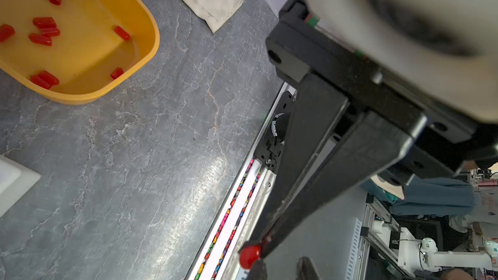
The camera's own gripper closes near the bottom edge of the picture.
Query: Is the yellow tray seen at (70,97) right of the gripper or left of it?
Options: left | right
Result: left
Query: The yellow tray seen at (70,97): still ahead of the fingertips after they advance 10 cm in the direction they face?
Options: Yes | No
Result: Yes
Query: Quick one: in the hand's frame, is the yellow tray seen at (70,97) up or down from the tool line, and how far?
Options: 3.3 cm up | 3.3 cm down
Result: 3.3 cm up
